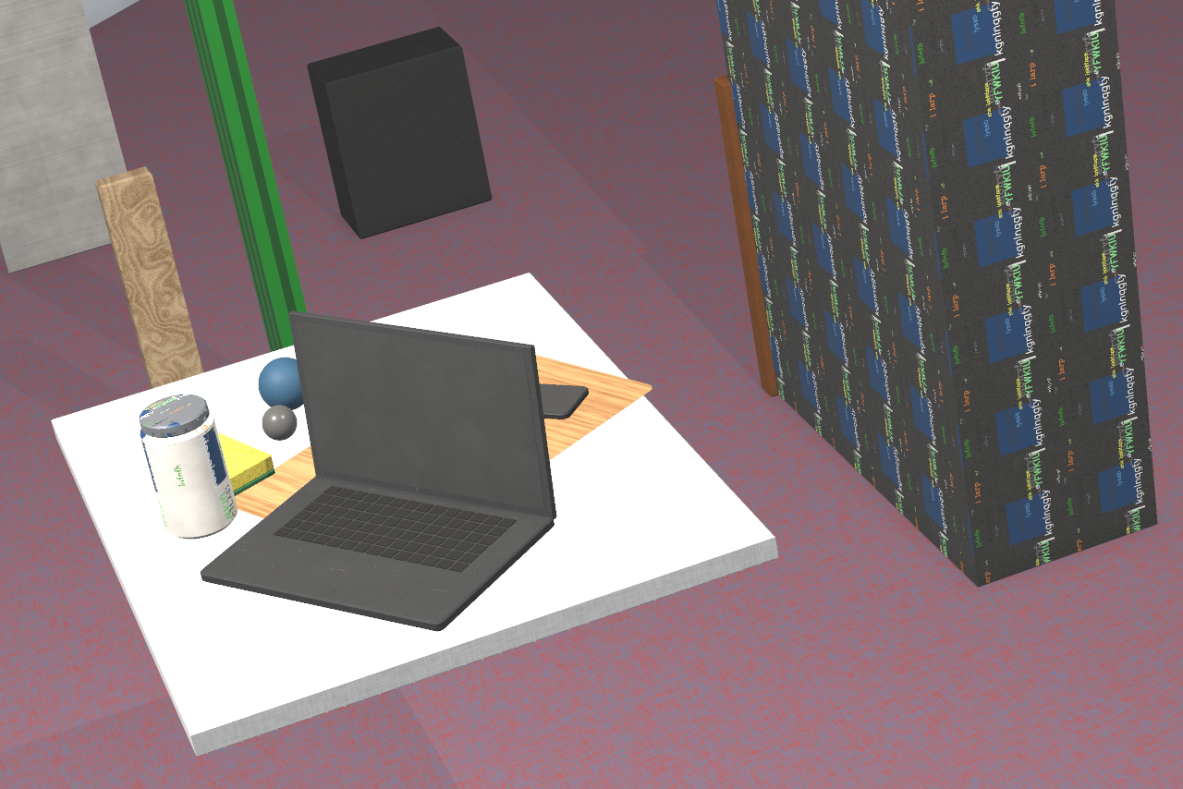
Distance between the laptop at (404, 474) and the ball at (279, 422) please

Close to 0.24 meters.

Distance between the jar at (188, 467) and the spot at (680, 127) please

Close to 3.16 meters.

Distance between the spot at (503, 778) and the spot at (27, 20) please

Close to 2.47 meters.

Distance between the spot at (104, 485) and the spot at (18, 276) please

Close to 2.78 meters.

